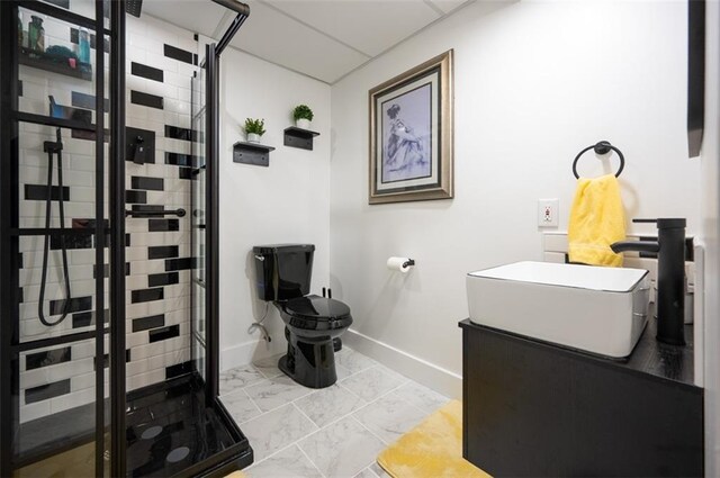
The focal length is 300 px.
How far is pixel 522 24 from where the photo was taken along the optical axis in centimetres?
146

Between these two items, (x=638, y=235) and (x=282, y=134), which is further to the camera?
(x=282, y=134)

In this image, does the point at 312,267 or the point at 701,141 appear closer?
the point at 701,141

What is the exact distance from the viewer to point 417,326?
6.39 ft

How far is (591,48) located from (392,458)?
6.28 ft

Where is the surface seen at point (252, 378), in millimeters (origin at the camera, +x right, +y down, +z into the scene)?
(-696, 904, 1973)

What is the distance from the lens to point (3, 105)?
2.74 ft

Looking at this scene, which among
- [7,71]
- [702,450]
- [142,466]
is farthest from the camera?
[142,466]

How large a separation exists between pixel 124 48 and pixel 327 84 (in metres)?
1.88

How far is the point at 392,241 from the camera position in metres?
2.12

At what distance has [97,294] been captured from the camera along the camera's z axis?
3.08 feet

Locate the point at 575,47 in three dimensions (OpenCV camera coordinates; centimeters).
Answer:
(93, -82, 131)

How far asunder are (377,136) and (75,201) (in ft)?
5.59

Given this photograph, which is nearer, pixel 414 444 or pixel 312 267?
pixel 414 444

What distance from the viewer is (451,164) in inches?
68.6

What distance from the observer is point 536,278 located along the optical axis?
1168 millimetres

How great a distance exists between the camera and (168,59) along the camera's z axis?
1.82 meters

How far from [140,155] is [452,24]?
191 centimetres

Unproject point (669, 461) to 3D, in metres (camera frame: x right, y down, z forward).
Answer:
(0.67, 0.49, 0.66)

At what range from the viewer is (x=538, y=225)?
1426 millimetres

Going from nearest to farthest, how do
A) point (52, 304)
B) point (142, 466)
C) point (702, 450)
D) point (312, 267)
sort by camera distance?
point (702, 450) → point (52, 304) → point (142, 466) → point (312, 267)

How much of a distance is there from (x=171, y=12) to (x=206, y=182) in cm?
111

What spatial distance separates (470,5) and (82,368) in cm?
235
